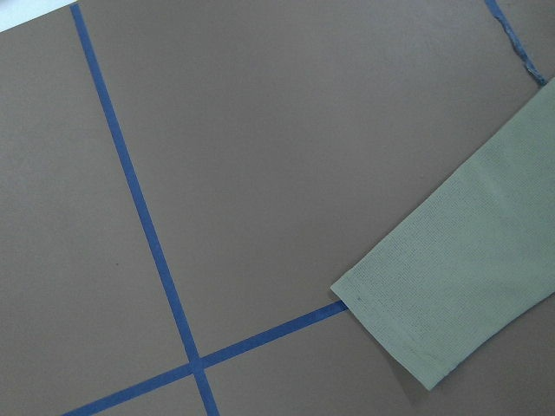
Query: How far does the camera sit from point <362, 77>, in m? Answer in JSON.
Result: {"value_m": 0.401}
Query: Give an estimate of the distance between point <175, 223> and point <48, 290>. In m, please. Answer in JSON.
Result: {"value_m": 0.135}
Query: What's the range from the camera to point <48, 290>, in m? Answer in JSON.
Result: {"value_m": 0.380}
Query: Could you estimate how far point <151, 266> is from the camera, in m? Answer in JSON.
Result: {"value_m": 0.379}
